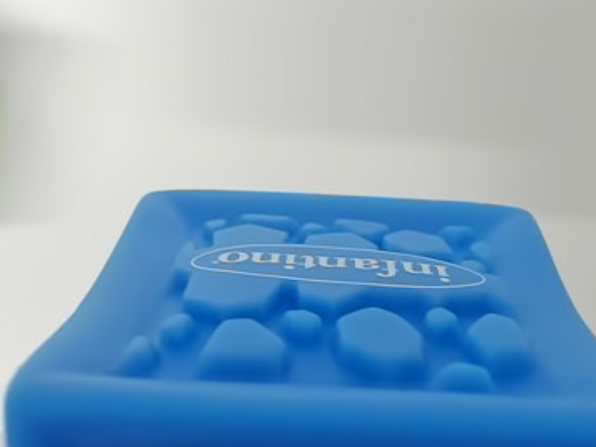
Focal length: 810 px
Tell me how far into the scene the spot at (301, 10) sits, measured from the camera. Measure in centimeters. Approximately 21 centimetres.
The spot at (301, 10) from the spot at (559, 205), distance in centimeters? Approximately 9 centimetres.
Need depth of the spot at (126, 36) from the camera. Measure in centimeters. Approximately 22 centimetres.
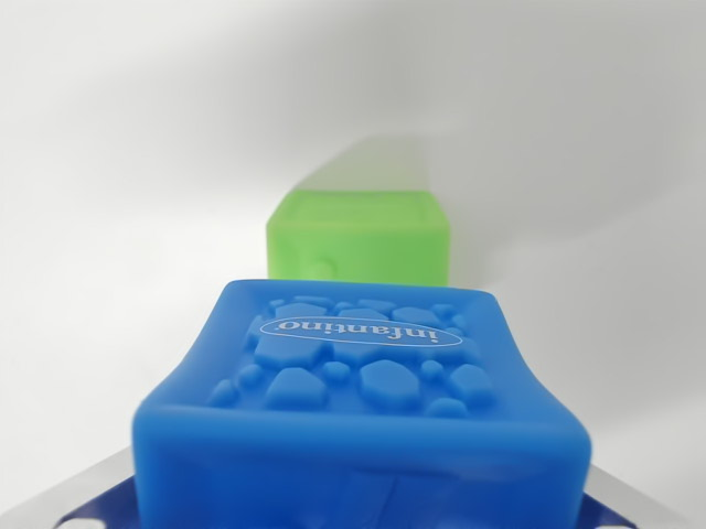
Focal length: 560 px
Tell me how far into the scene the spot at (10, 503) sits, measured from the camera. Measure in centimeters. Approximately 25 centimetres.
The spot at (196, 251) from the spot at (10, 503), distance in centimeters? Approximately 15 centimetres.
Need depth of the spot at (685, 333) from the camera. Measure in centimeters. Approximately 22 centimetres.
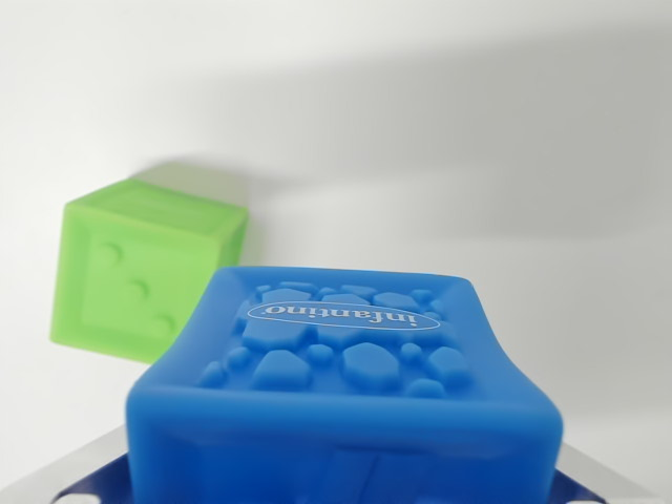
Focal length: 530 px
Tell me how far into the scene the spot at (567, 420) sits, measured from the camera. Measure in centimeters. Approximately 26 centimetres.
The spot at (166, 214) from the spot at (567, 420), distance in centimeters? Approximately 21 centimetres.
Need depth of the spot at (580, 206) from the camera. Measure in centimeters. Approximately 23 centimetres.
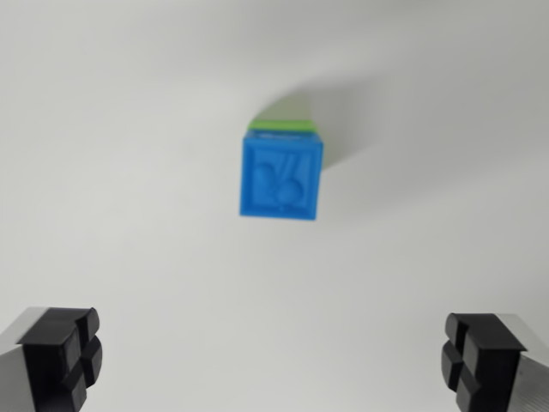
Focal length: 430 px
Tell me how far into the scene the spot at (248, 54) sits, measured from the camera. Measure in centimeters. Approximately 37 centimetres.
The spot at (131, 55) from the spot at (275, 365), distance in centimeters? Approximately 33 centimetres.
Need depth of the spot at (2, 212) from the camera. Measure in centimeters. Approximately 41 centimetres.
